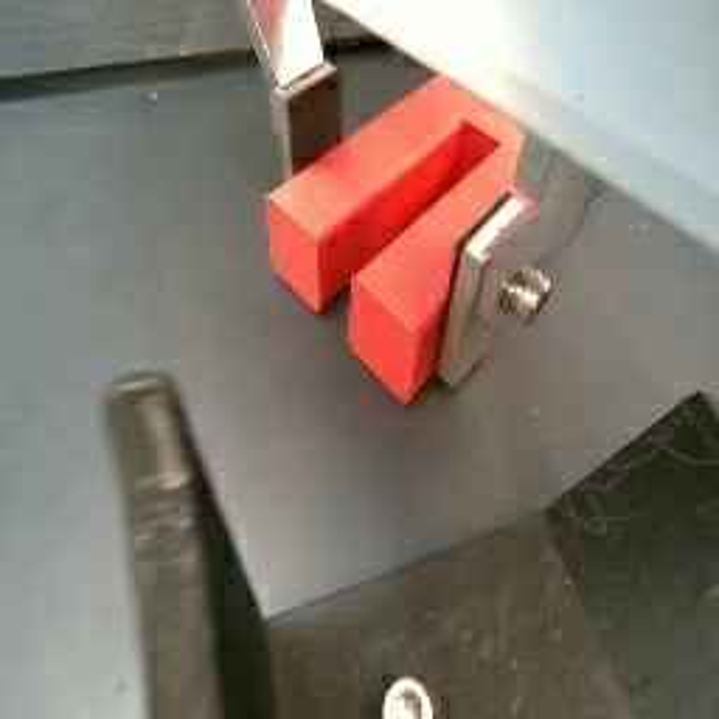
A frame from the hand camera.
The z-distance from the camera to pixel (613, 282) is 6.3 inches.
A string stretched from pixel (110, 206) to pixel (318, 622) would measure 5.8 inches.
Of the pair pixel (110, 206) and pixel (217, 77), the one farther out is pixel (217, 77).
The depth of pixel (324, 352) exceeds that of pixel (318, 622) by 1.8 inches.
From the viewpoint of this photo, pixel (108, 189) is 7.1 inches away.
